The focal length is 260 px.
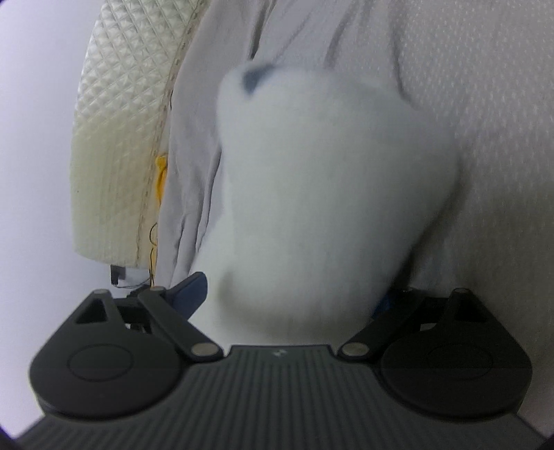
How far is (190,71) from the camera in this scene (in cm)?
51.0

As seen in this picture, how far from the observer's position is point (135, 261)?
109.6 cm

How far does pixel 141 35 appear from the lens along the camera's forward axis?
62.0 centimetres

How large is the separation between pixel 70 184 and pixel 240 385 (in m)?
1.186

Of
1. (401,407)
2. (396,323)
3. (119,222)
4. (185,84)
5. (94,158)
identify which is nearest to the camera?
(401,407)

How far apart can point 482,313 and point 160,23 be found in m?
1.020

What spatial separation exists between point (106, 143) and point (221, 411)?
1054 millimetres

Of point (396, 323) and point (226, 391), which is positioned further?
point (396, 323)

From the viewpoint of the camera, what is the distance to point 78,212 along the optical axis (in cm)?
87.3

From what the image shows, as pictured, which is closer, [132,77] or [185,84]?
[185,84]

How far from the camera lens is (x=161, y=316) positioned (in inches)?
2.76

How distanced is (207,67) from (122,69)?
461 millimetres

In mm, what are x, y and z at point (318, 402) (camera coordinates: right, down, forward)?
(7, 38, 41)

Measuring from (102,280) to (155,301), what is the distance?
1.497m

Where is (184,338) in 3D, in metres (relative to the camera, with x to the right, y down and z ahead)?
(-0.027, 0.034, 0.060)

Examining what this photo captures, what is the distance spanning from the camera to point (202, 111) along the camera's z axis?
1.797 ft

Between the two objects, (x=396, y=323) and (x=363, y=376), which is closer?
(x=363, y=376)

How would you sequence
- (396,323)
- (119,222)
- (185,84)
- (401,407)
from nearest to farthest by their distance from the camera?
(401,407) → (396,323) → (185,84) → (119,222)

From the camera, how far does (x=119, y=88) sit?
0.700 meters

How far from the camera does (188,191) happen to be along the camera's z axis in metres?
0.631

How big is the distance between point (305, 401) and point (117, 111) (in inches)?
40.34

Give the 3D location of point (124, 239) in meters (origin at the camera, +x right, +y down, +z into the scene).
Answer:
(-0.737, 0.114, 1.019)

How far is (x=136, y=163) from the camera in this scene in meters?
0.872
